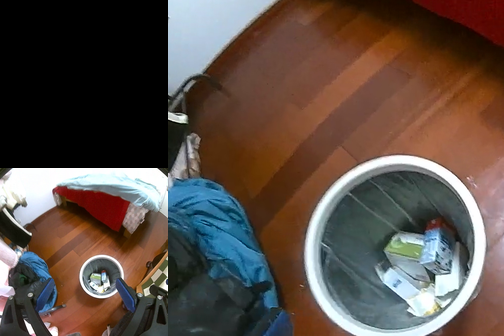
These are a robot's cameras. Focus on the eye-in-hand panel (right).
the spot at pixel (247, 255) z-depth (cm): 71.4
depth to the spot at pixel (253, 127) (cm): 114.5
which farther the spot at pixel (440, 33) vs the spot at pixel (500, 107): spot at pixel (440, 33)
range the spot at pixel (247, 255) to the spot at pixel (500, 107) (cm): 72.3
